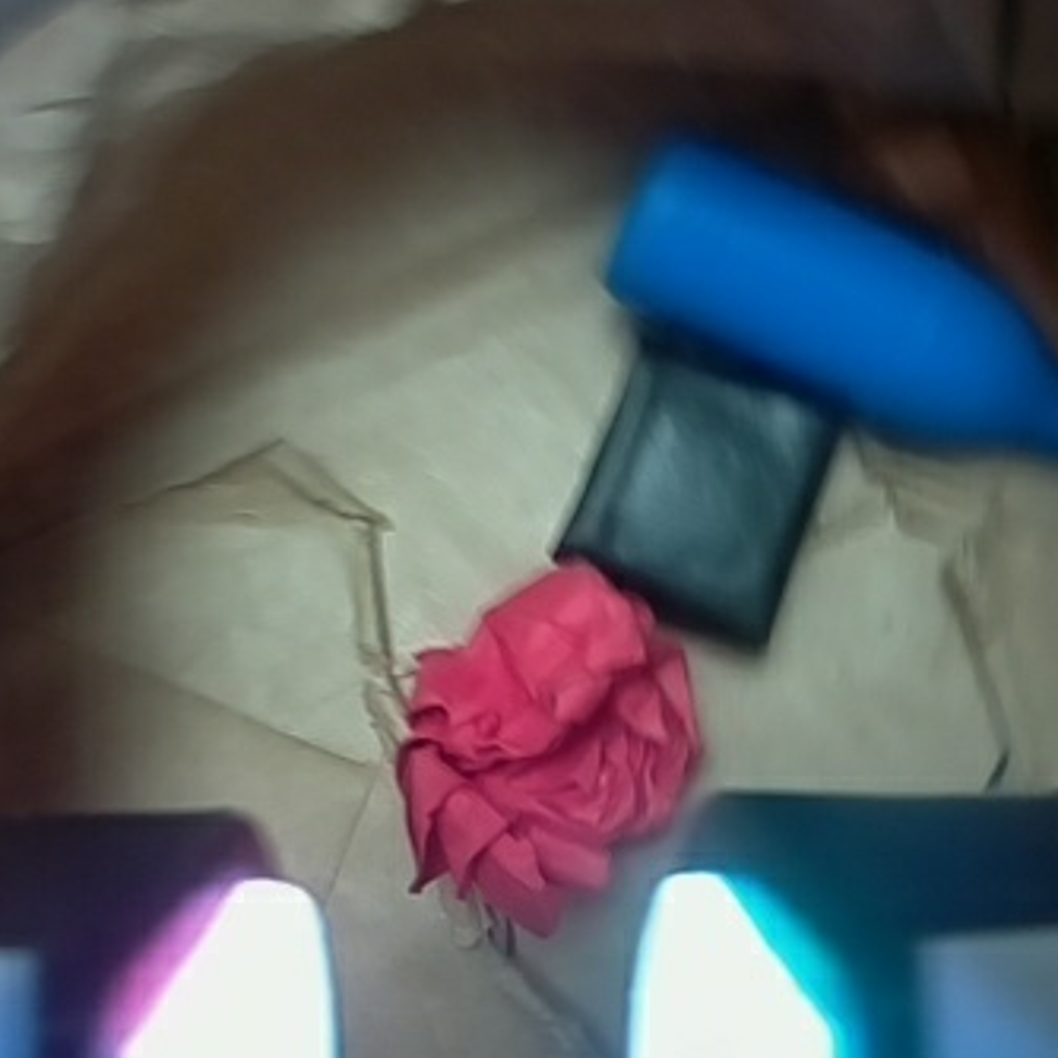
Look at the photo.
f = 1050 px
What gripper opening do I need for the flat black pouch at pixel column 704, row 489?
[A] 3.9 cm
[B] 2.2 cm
[A]
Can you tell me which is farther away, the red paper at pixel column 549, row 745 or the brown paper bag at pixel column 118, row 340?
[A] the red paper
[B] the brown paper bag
[B]
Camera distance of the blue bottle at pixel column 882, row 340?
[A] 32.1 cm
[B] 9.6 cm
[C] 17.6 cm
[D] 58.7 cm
[C]
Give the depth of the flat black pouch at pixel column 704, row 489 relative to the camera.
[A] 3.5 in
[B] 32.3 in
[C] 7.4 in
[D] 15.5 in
[C]
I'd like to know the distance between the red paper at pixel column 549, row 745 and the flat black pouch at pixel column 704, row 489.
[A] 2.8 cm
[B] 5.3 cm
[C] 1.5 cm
[B]
